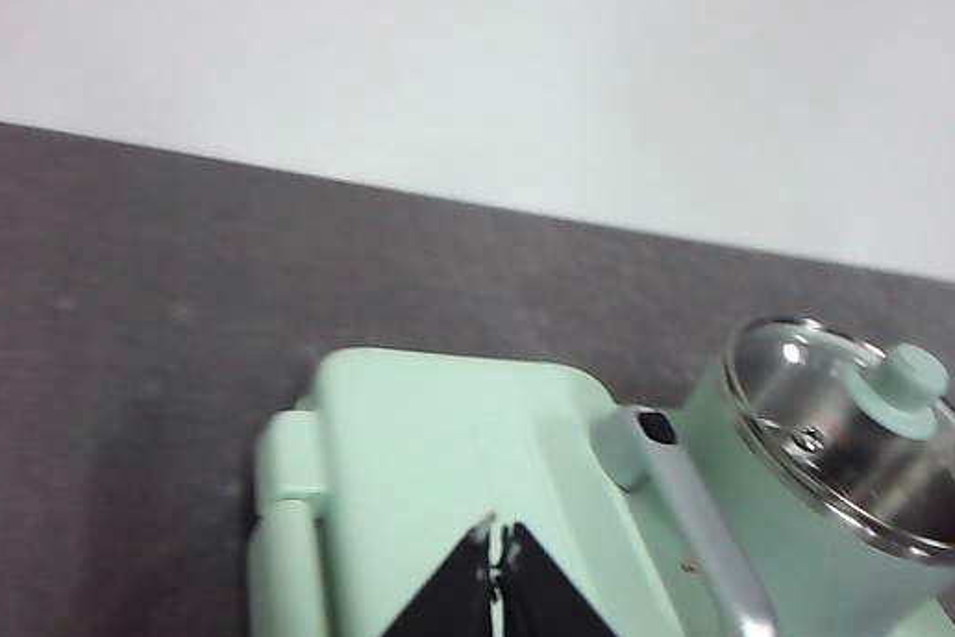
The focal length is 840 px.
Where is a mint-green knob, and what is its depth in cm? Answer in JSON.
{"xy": [896, 391], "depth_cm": 40.0}
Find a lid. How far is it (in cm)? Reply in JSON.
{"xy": [850, 419], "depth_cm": 40.7}
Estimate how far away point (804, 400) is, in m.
0.43
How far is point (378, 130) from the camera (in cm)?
69.9
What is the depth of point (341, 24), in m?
0.64
